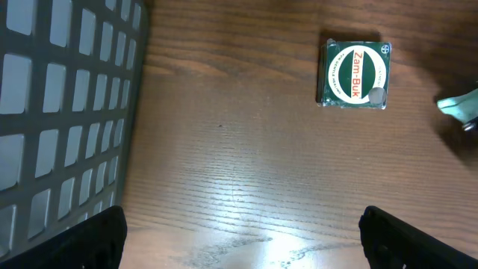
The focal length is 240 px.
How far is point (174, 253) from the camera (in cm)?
28.9
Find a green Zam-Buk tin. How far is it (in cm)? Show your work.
Position in the image: (354, 66)
Endpoints: (319, 71), (388, 76)
Apparent size = sqrt((388 - 319)^2 + (76 - 71)^2) = 69 px
Real size ≈ 6.5 cm
Distance = focal length * real size / apparent size = 240 * 6.5 / 69 = 22.6 cm
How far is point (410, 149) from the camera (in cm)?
26.0
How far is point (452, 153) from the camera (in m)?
0.258
